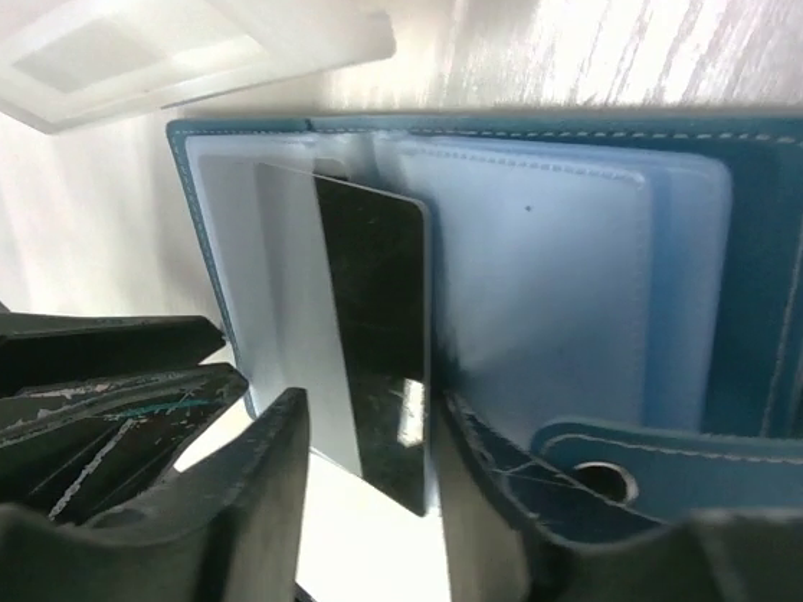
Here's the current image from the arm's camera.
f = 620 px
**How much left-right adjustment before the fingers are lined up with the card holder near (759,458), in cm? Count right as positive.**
+6

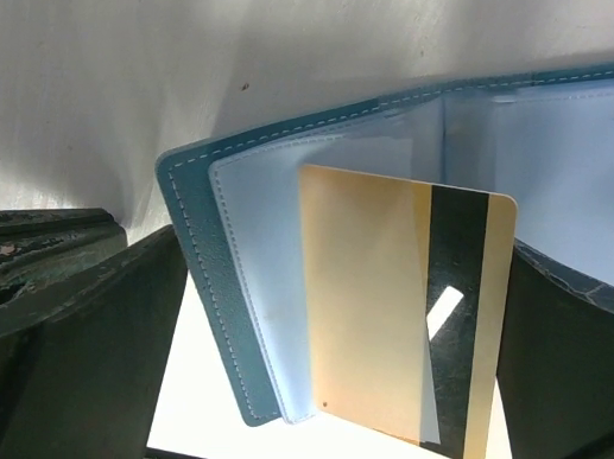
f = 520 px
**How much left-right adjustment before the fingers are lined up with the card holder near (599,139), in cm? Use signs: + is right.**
+7

